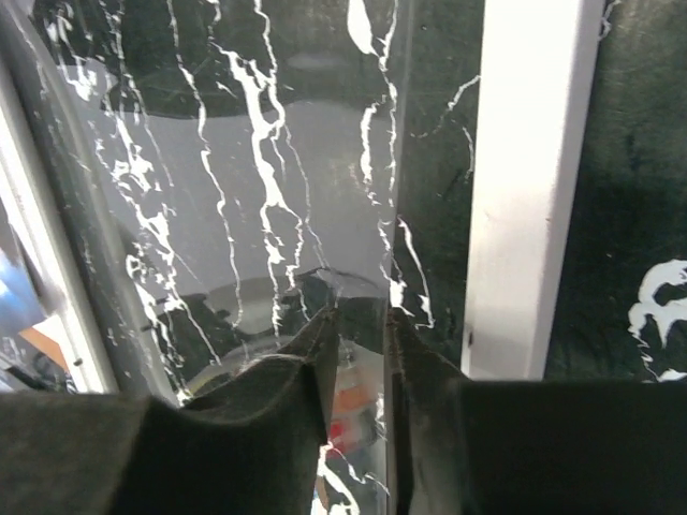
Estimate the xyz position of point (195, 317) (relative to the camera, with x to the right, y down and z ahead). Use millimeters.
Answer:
(-87, 35, 284)

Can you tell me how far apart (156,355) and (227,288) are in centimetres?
12.5

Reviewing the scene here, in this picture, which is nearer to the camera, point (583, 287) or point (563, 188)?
point (563, 188)

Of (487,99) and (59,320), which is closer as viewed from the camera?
(487,99)

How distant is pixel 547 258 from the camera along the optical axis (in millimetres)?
110

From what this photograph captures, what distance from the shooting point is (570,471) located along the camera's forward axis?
0.031m

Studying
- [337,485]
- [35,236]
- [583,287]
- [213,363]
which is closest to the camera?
[583,287]

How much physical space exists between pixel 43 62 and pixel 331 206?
0.671 feet

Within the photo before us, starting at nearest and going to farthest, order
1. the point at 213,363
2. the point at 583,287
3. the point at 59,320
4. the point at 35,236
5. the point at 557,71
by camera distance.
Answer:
the point at 557,71 < the point at 583,287 < the point at 213,363 < the point at 35,236 < the point at 59,320

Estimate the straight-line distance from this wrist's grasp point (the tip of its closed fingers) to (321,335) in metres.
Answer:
0.015

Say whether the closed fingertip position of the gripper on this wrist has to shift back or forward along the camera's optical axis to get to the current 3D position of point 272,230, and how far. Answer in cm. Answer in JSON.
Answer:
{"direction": "forward", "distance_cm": 6.3}

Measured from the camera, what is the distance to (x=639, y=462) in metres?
0.029

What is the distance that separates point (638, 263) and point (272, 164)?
0.139 metres

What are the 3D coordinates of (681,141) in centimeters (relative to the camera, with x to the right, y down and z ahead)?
(8.3, -2.9, 10.7)

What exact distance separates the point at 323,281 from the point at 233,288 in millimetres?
65

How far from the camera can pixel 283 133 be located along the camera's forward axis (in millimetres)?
185

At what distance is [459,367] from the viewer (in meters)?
0.091

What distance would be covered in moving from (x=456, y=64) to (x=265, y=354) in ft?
0.319

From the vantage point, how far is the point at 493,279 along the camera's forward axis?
0.390ft

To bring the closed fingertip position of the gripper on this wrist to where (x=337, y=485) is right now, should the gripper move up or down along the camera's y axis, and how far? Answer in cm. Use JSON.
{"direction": "down", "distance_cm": 11.0}

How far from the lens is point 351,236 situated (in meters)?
0.184

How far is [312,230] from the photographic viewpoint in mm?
196

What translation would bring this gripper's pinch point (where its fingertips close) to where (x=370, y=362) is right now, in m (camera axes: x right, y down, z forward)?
(0.007, 0.027, 0.057)

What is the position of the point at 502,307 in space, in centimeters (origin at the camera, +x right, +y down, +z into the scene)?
(4.2, 1.3, 12.0)

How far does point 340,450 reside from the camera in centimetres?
24.7

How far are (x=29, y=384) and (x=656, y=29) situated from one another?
0.700 m

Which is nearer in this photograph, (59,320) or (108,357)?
(59,320)
